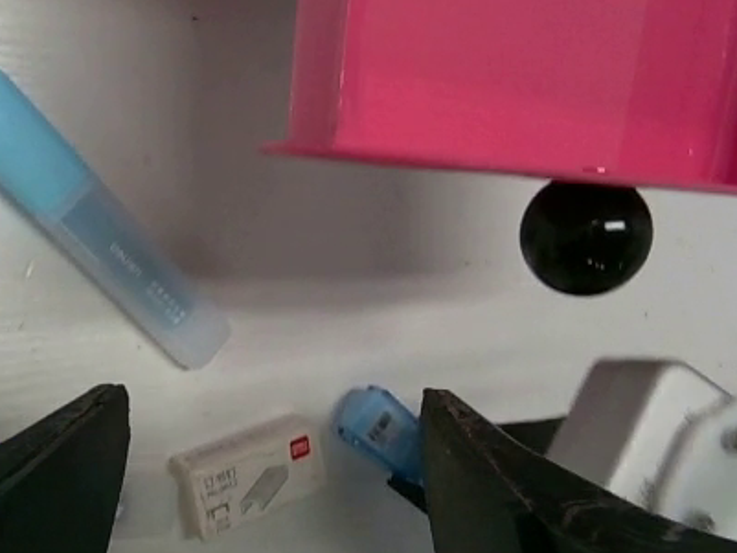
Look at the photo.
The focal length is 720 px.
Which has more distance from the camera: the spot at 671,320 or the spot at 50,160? the spot at 671,320
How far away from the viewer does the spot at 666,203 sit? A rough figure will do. 45 centimeters
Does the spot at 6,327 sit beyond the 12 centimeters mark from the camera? yes
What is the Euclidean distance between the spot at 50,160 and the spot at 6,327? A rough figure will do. 6 centimeters
